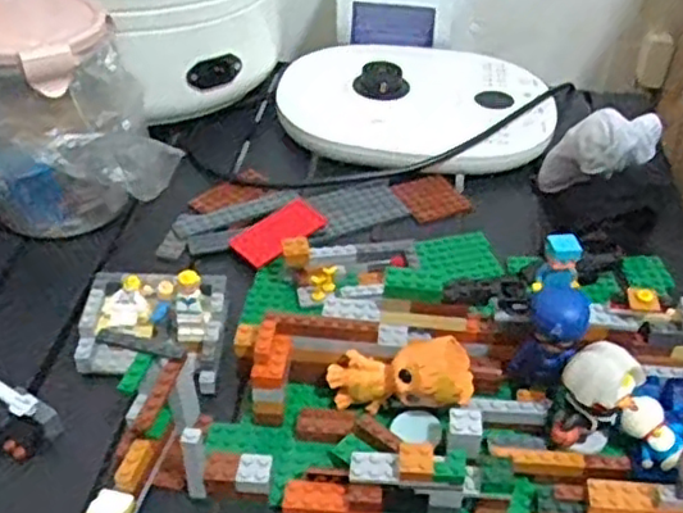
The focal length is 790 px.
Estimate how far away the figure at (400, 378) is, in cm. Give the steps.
Edges: (326, 382), (471, 365)
True size ~ 8.0 cm
Size in pixels = sqrt((471 - 326)**2 + (382 - 365)**2) = 146 px
Depth = focal length * true size / size in pixels = 790 * 8.0 / 146 = 43.3 cm
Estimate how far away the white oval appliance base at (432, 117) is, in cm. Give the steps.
Edges: (275, 97), (557, 121)
True size ~ 24.6 cm
Size in pixels = sqrt((557 - 275)**2 + (121 - 97)**2) = 283 px
Depth = focal length * true size / size in pixels = 790 * 24.6 / 283 = 68.7 cm
